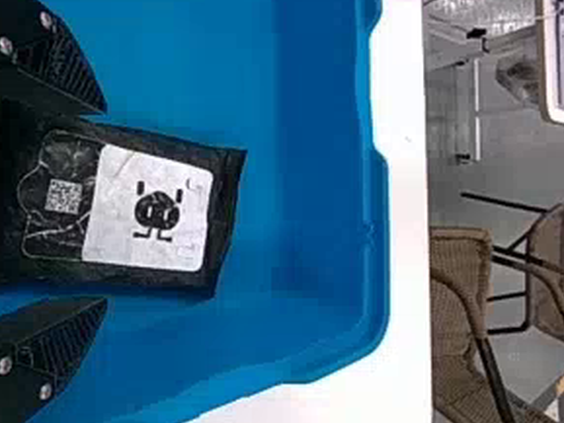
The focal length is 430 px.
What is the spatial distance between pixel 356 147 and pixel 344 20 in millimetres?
80

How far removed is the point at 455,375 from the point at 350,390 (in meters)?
0.991

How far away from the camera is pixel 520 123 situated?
261.0cm

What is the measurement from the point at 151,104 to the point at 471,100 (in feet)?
6.983

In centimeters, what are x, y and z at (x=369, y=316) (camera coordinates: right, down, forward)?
(5.3, 6.4, 26.3)

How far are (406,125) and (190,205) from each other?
0.273 metres

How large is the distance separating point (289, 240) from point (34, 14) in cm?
21.4

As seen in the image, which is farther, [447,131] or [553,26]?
[447,131]

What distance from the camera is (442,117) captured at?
199.6 cm

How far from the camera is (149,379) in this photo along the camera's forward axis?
0.595ft

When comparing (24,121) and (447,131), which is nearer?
(24,121)

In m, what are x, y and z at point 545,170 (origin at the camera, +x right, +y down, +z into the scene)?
(1.715, -0.270, 2.887)

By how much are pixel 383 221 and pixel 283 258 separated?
7.8 centimetres

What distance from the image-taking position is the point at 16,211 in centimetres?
16.7

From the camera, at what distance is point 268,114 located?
0.298 meters

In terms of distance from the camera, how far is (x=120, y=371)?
0.185 metres

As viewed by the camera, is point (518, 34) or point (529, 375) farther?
point (529, 375)

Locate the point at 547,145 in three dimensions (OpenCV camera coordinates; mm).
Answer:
(1741, -440, 2906)

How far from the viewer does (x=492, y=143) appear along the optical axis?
2.354m

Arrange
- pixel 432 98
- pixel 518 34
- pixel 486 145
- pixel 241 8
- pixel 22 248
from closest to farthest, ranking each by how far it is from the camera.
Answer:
pixel 22 248 < pixel 241 8 < pixel 518 34 < pixel 432 98 < pixel 486 145

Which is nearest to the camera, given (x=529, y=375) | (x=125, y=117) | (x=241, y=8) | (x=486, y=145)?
(x=125, y=117)

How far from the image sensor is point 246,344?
22.1 cm

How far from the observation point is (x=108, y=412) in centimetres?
15.6
